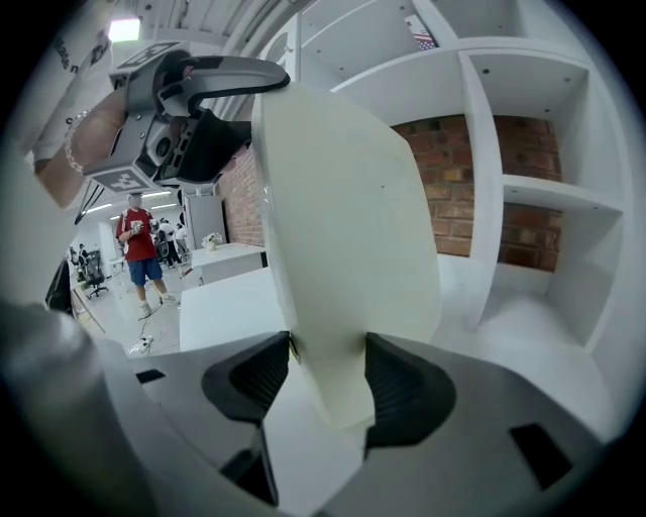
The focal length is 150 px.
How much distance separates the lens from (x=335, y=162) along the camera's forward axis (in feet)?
0.34

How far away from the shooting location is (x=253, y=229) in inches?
56.04

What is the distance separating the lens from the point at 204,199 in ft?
5.97

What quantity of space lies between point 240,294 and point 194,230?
215.0cm

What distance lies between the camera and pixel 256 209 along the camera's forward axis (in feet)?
4.21

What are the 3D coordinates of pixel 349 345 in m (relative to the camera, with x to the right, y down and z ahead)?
(0.017, 0.062, 0.099)

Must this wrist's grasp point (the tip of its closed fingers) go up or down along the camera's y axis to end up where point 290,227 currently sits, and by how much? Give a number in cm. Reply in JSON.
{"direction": "up", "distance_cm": 7.0}

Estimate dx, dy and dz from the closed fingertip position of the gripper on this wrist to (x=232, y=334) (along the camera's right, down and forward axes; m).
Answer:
(-0.194, 0.112, 0.174)

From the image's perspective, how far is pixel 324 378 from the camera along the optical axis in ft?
0.29

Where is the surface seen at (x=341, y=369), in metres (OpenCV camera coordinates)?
(0.011, 0.079, 0.095)

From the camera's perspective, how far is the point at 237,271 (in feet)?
3.42

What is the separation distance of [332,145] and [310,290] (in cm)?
10.7

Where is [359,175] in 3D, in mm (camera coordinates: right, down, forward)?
(27, -66, 112)

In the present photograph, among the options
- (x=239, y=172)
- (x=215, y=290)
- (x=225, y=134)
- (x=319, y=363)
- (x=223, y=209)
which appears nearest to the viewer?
(x=319, y=363)

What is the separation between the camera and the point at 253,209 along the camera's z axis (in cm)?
133.5

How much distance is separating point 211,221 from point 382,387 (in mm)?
2644

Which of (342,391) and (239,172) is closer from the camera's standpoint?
(342,391)

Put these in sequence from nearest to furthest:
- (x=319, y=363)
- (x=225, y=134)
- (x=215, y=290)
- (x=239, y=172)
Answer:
(x=319, y=363) < (x=225, y=134) < (x=215, y=290) < (x=239, y=172)

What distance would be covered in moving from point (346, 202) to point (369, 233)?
0.097ft

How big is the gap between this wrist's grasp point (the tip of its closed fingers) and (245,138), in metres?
0.20

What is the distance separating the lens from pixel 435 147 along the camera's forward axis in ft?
1.19

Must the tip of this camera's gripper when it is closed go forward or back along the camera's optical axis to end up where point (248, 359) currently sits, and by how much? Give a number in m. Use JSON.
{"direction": "back", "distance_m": 0.045}

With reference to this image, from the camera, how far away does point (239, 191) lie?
5.006 ft

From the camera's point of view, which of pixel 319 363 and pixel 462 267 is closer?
pixel 319 363

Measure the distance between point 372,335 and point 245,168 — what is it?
1.77 metres

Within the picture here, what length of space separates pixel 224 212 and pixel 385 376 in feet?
9.17

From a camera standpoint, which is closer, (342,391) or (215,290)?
(342,391)
